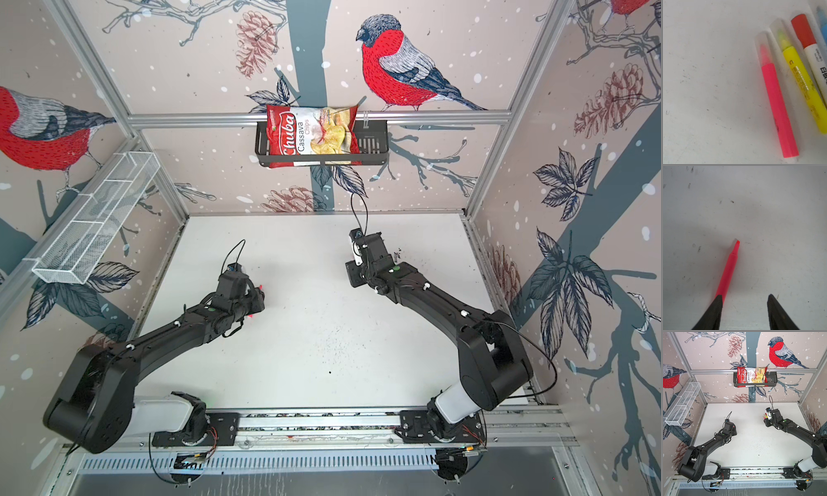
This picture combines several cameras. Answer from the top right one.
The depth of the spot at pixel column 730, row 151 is 24 cm.
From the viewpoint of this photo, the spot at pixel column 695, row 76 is 25 cm away.
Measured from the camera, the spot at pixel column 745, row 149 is 24 cm away.
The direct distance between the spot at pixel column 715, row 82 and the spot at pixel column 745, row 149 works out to 7 cm.
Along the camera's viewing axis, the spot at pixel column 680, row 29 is 27 cm out.
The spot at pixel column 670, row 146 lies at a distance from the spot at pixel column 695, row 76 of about 8 cm.
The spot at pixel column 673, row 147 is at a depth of 23 cm.
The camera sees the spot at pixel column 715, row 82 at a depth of 26 cm.
